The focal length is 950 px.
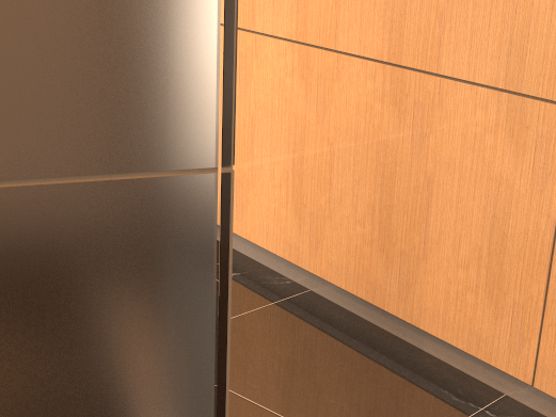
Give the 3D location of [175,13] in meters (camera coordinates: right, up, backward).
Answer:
(-0.16, 0.31, -1.56)

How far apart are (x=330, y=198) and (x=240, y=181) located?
0.24 meters

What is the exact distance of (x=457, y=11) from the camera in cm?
115

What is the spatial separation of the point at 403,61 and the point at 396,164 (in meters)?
0.14

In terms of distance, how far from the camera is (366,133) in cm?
132

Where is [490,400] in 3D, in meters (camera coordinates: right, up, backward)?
(0.27, -0.25, -1.19)

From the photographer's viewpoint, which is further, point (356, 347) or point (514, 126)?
point (356, 347)

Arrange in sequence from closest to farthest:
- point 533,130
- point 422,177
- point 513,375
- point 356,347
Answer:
point 533,130
point 513,375
point 422,177
point 356,347

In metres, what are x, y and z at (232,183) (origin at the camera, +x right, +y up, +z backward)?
(-0.08, 0.04, -1.63)

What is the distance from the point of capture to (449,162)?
1.19m

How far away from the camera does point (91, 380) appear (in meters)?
1.68

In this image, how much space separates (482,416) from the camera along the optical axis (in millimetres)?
1200

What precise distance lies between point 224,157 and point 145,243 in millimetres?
202

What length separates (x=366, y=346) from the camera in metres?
1.38

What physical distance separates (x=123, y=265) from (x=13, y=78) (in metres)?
0.36

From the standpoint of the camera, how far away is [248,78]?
1546 millimetres

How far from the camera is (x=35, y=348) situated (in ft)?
5.32

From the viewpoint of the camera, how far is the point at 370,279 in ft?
4.44

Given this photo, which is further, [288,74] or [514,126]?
[288,74]

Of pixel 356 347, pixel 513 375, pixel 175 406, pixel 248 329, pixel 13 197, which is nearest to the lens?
pixel 513 375

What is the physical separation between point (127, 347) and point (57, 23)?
22.2 inches

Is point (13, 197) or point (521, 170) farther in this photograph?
point (13, 197)

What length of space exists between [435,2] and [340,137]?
10.4 inches
